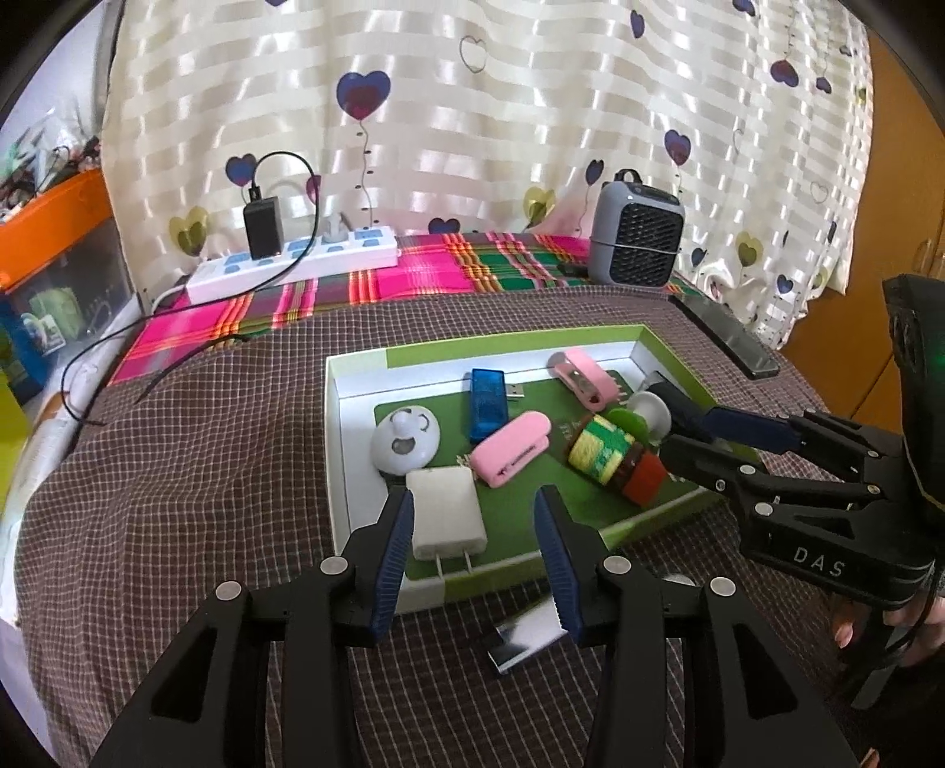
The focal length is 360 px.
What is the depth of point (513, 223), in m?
0.49
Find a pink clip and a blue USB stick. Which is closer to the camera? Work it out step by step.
Pink clip: at (500, 457), depth ≈ 17.9 cm
Blue USB stick: at (487, 385), depth ≈ 22.5 cm
Depths: 17.9 < 22.5
Closer to the camera: pink clip
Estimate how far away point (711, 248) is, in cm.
56.7
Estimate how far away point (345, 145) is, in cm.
33.6
